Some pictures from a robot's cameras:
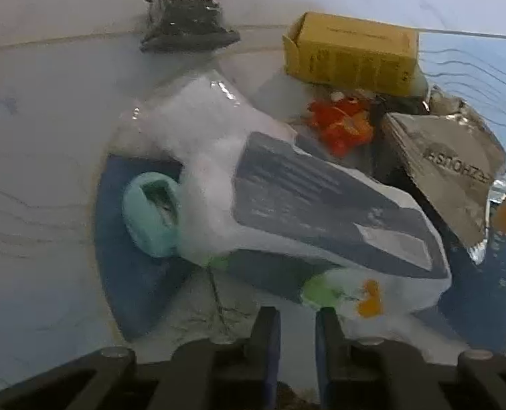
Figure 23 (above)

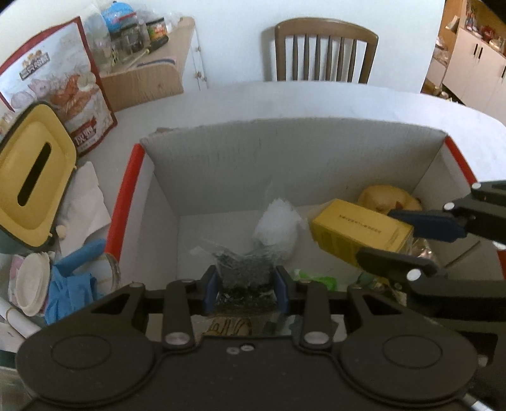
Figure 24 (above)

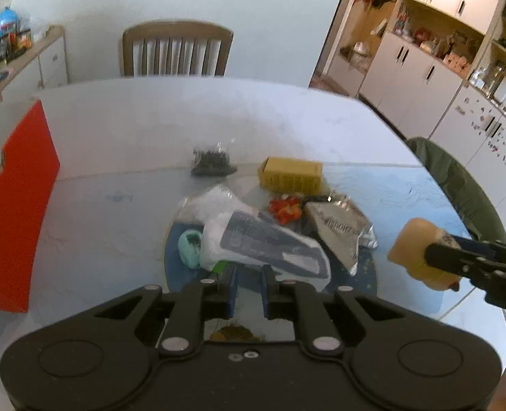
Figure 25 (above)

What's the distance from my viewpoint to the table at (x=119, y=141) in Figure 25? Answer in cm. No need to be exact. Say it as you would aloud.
Thirty-three centimetres.
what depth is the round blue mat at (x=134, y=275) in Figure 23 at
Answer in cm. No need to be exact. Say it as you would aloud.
Twenty-two centimetres.
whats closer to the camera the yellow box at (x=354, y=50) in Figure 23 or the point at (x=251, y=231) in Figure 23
The point at (x=251, y=231) in Figure 23.
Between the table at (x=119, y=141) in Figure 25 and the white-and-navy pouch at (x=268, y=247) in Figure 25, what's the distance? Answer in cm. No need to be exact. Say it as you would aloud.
Twenty-eight centimetres.
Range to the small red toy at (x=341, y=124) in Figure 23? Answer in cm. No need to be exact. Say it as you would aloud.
Twenty-seven centimetres.
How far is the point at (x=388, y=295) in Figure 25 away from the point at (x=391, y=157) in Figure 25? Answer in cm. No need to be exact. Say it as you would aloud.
Thirty-three centimetres.
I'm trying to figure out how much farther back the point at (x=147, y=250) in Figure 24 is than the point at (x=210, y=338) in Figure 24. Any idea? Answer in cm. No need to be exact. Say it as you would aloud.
Ten centimetres.
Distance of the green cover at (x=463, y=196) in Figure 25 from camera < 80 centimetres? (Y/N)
Y.
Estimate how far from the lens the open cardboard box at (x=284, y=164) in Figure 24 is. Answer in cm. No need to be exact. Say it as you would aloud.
Twenty centimetres.
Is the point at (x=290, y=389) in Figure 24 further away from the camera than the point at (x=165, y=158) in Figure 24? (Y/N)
N.
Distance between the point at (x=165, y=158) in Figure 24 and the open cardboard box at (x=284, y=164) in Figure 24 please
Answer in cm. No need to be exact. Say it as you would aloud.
Ten centimetres.
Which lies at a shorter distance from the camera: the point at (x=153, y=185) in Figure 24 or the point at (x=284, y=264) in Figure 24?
The point at (x=153, y=185) in Figure 24.
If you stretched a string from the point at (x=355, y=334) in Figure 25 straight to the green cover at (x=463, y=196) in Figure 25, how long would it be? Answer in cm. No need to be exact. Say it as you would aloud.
Sixty-seven centimetres.
